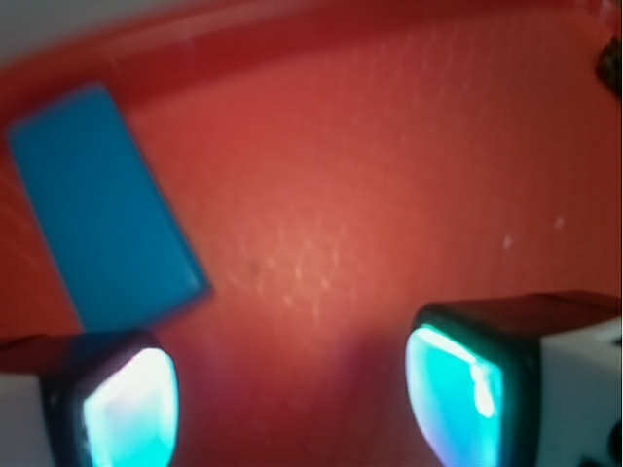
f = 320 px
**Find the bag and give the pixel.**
not in view

**Locate the blue block and estimate the distance from the camera (centimeters).**
x=103, y=213, 9.4 cm

**what is distance of pixel x=362, y=76 to the camera
I need it in centimeters.**
approximately 11.8 cm

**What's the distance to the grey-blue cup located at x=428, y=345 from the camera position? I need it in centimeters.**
no grey-blue cup in view

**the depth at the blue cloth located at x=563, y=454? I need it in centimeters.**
not in frame

